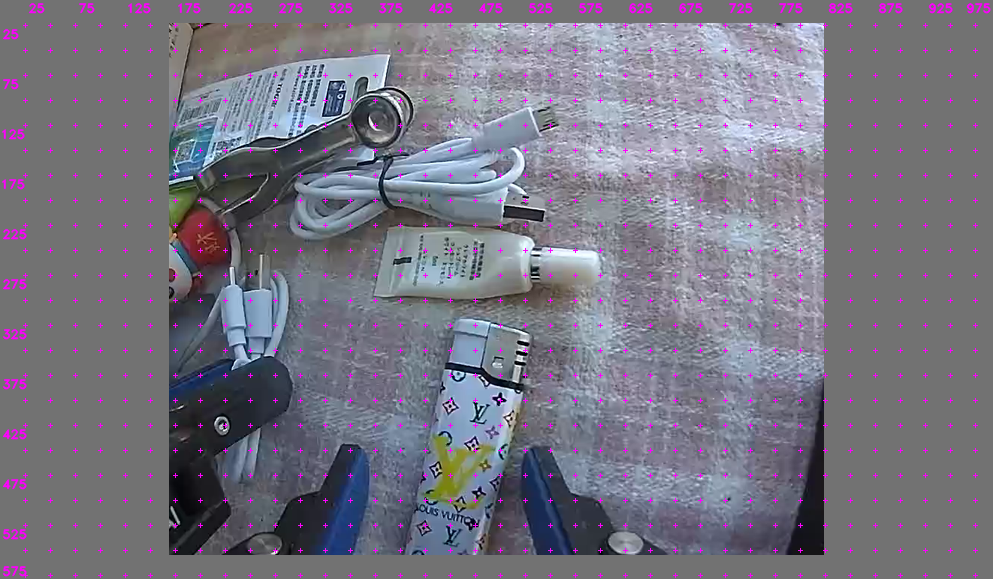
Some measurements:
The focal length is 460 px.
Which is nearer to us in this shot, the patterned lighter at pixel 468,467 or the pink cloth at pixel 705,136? The patterned lighter
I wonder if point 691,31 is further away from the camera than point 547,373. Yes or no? Yes
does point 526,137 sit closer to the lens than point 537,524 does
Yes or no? No
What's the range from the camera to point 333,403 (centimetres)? ~14 cm
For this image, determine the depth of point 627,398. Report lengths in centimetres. ~12 cm
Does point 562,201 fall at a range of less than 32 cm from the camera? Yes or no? Yes
